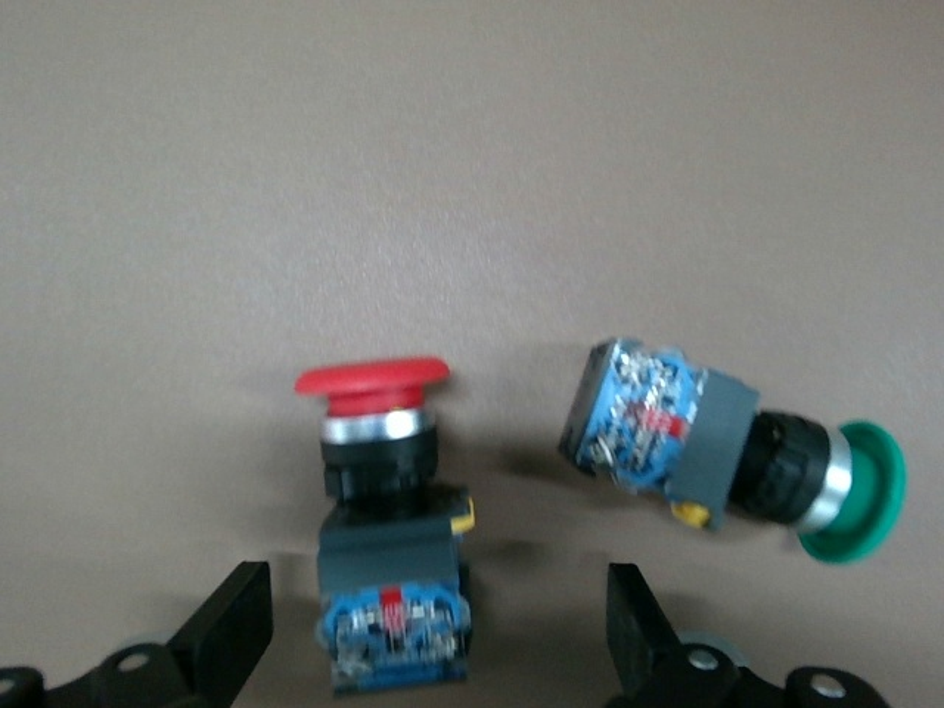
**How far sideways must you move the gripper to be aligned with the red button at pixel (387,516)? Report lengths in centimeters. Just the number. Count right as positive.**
-1.2

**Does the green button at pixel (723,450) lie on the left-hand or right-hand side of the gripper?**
right

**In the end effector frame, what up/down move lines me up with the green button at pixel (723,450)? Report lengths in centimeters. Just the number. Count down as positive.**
-4.1

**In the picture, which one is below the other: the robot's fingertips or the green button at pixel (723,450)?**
the robot's fingertips

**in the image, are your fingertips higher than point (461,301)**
no

